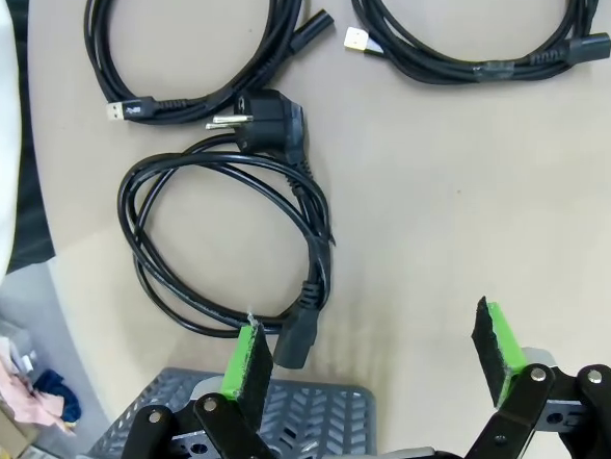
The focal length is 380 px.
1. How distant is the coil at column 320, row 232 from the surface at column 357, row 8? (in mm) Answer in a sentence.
It comes to 137mm.
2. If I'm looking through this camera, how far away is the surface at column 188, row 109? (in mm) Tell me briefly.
Maybe 227mm.
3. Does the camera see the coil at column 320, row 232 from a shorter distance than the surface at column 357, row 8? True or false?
false
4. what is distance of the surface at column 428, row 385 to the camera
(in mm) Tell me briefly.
Approximately 275mm.
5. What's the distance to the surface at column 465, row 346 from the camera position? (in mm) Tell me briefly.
Estimated at 258mm.
